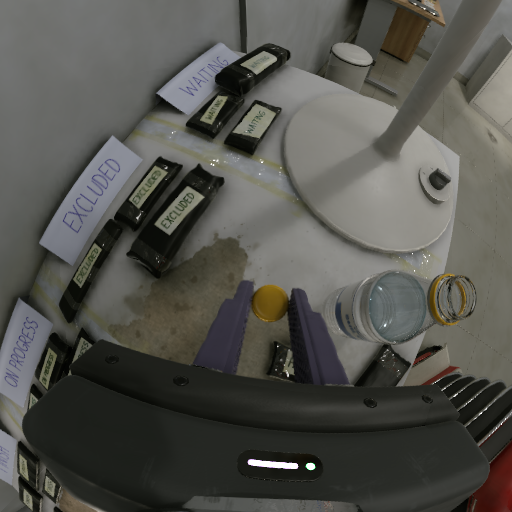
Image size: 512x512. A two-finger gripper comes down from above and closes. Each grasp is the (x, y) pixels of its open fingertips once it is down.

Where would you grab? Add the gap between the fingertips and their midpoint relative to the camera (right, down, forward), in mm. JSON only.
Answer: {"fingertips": [[235, 120], [274, 134]], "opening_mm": 73, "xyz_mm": [-2, -215, 379]}

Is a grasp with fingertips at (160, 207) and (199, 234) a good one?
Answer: Yes

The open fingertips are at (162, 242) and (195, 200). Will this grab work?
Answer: No

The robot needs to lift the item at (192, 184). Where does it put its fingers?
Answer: [[159, 204], [202, 237]]

